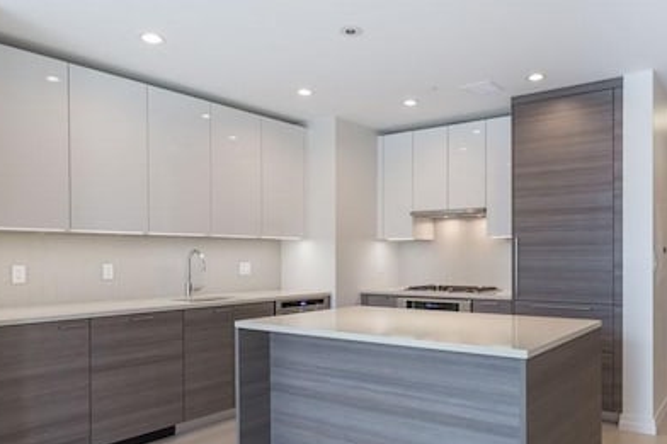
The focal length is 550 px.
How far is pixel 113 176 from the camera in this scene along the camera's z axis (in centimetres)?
380

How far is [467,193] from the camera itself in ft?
15.4

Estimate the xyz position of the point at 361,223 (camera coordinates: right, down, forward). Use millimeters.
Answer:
(279, 24, 5128)

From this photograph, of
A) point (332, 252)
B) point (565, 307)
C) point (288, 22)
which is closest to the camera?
point (288, 22)

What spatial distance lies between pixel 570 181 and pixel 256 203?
2480 mm

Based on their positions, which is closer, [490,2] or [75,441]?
[490,2]

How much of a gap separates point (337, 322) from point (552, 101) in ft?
8.10

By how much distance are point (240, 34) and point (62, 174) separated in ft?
4.47

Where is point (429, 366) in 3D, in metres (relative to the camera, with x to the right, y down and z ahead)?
(0.40, 0.60, 2.22)

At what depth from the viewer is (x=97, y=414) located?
3.30 metres

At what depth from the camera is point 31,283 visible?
367cm

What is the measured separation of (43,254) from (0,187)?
586 millimetres

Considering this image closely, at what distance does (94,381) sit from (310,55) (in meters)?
2.28

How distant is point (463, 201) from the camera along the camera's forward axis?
186 inches

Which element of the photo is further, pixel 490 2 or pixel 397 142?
pixel 397 142

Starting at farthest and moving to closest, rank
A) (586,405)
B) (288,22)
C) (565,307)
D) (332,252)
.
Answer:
(332,252) → (565,307) → (288,22) → (586,405)

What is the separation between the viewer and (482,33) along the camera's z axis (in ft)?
9.77

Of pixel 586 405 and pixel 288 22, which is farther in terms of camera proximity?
pixel 288 22

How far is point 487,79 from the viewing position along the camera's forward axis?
375cm

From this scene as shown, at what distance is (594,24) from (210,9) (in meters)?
1.94

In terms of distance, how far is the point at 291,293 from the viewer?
4.57 meters

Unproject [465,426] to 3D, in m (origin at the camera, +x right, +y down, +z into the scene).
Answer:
(0.53, 0.81, 2.08)

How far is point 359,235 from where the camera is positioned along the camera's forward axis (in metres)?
5.10
